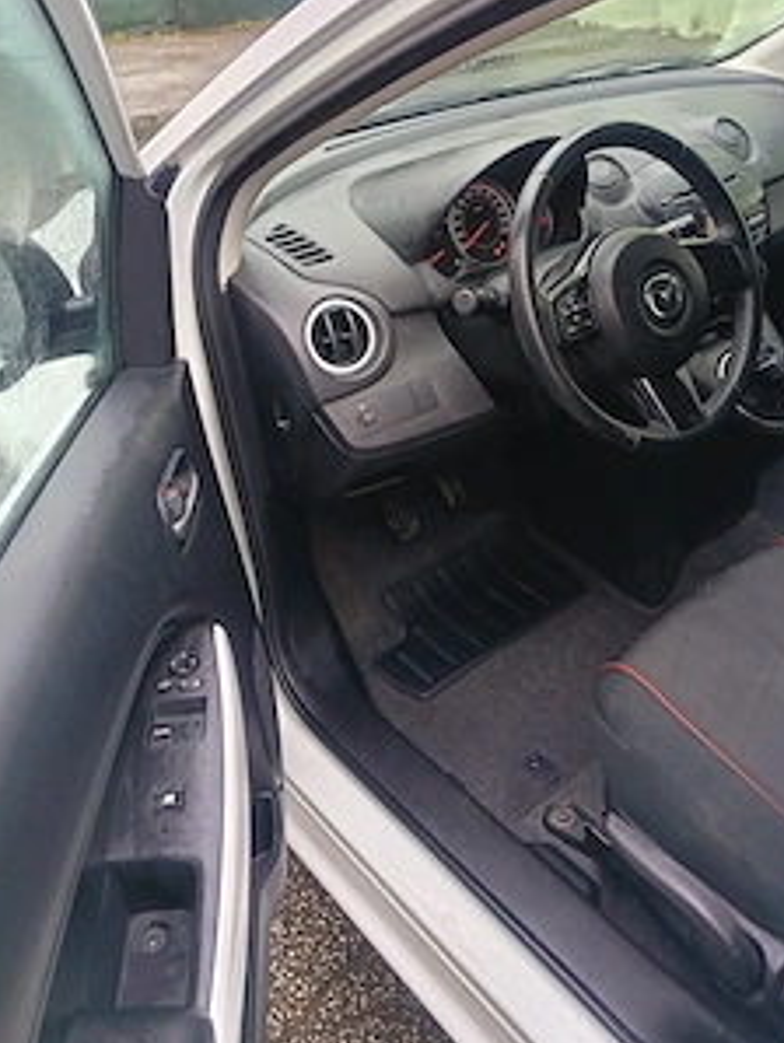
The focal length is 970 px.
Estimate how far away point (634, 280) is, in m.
1.070
